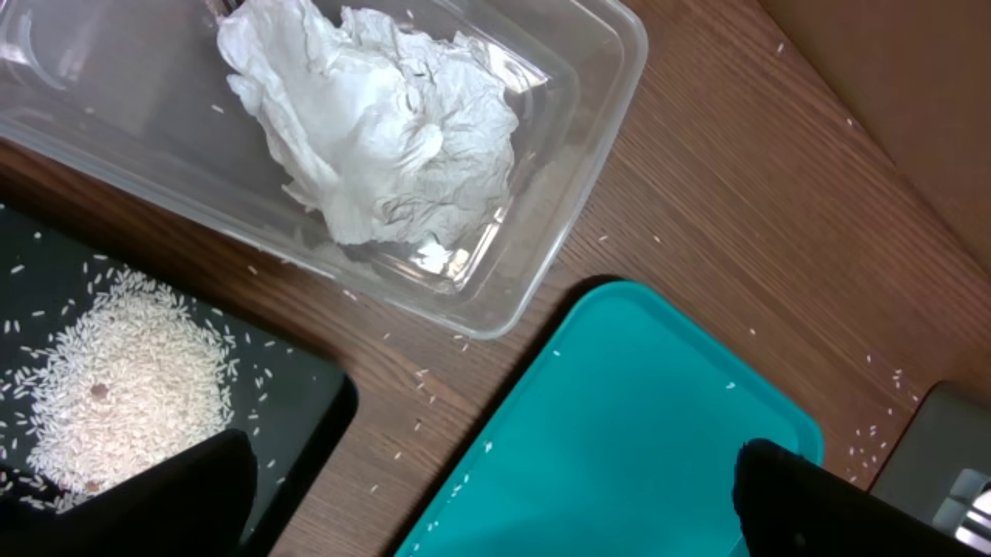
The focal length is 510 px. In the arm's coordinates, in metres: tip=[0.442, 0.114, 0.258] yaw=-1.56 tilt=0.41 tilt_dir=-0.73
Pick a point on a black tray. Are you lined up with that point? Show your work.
Black tray: at (307, 409)
Where the gripper would land: (388, 272)
Offset right in the image: about -0.057 m
Offset up in the image: about -0.093 m
Image right, in the arm's axes = (cos(yaw), sin(yaw)) = (cos(-1.56), sin(-1.56)) = (0.011, -1.000)
Image up, in the arm's axes = (-sin(yaw), cos(yaw)) = (1.000, 0.011)
Move = offset right * image right + offset up * image up = -0.057 * (0.011, -1.000) + (-0.093) * (1.000, 0.011) = (-0.094, 0.056) m
Goal = tip + move = (0.442, 0.114) + (-0.094, 0.056) = (0.348, 0.170) m
Length of the move = sqrt((-0.094)^2 + 0.056^2) = 0.109 m
Lined up (within 0.02 m)? 0.109 >= 0.02, so no
